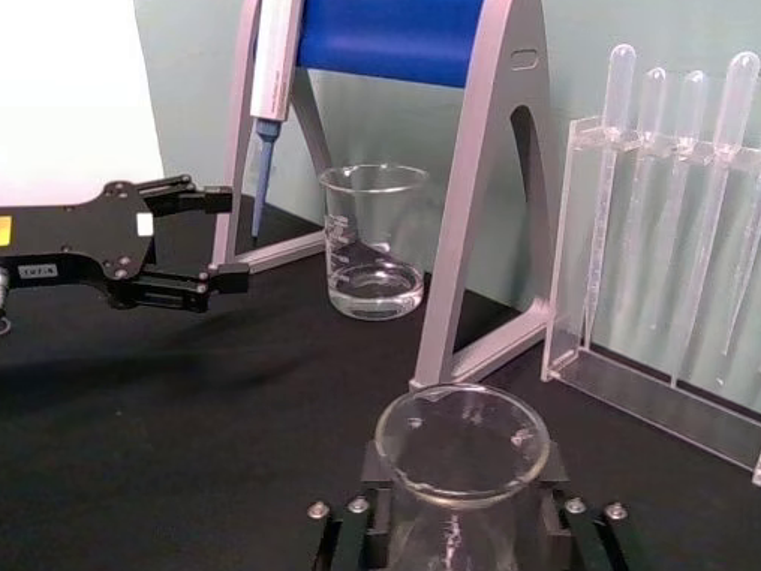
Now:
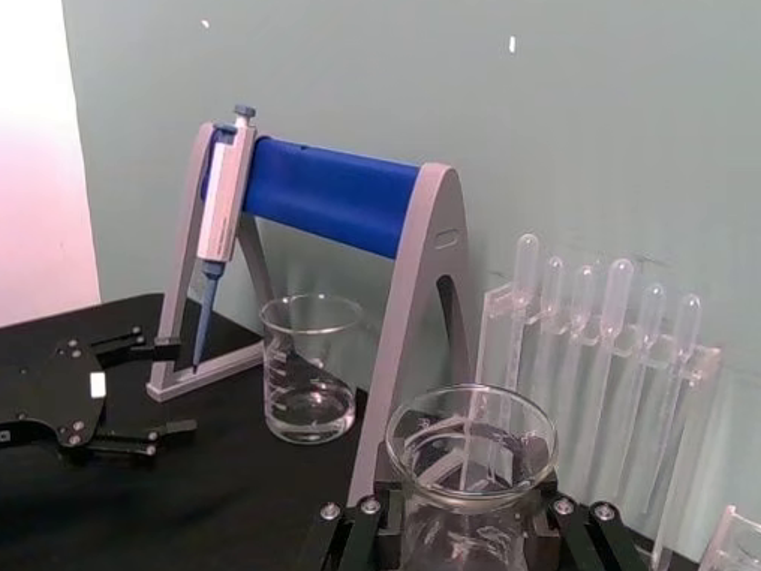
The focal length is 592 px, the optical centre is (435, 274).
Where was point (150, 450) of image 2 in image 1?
[201, 288]
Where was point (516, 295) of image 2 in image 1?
[607, 124]
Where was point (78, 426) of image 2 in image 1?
[124, 261]
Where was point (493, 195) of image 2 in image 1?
[577, 23]
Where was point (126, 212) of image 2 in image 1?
[186, 115]
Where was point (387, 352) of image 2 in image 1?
[458, 193]
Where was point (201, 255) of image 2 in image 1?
[255, 114]
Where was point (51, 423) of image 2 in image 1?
[97, 257]
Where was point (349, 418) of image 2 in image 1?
[416, 299]
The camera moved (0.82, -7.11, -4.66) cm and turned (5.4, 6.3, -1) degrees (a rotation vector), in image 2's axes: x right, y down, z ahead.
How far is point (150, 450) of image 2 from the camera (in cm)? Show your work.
Same point in image 1: (201, 288)
Lens distortion: small
With the camera's turn undone = (201, 288) rotated by (-5.4, -6.3, 1) degrees = (119, 341)
Disparity in y = 341 - 450 = -109 px
Pixels from centre = 341 - 274 = 67 px
Depth = (focal length × move down - pixels from centre × move ahead) / disparity = (592 × (-7.11) - 67 × (-4.66)) / (-109) = (-4209.12 - (-312.22)) / (-109) = -3896.9 / (-109) = 35.8 cm
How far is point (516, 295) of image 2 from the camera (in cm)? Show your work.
Same point in image 1: (607, 124)
Lens distortion: small
With the camera's turn undone = (607, 124) rotated by (-5.4, -6.3, 1) degrees = (538, 188)
Disparity in y = 188 - 295 = -107 px
Pixels from centre = 188 - 274 = -86 px
Depth = (focal length × move down - pixels from centre × move ahead) / disparity = (592 × (-7.11) - (-86) × (-4.66)) / (-107) = (-4209.12 - 400.76) / (-107) = -4609.88 / (-107) = 43.1 cm
